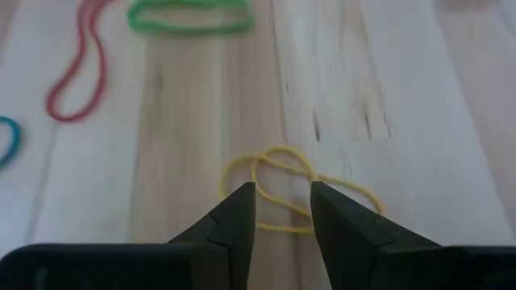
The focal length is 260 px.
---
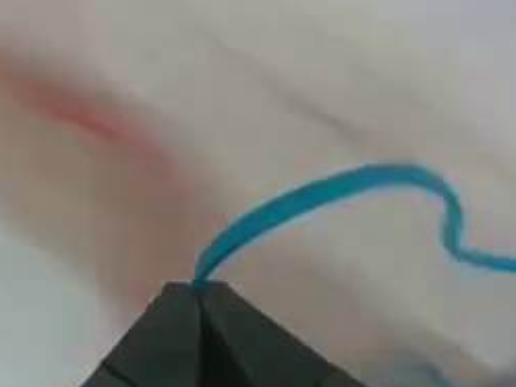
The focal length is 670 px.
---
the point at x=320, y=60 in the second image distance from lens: 6.0 inches
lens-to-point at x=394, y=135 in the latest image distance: 6.3 inches
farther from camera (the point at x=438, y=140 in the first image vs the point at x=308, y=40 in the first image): The point at x=308, y=40 in the first image
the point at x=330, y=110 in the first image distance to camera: 5.4 inches
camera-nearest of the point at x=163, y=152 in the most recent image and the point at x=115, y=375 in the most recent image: The point at x=115, y=375 in the most recent image
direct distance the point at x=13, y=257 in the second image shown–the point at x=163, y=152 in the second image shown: 1.9 inches
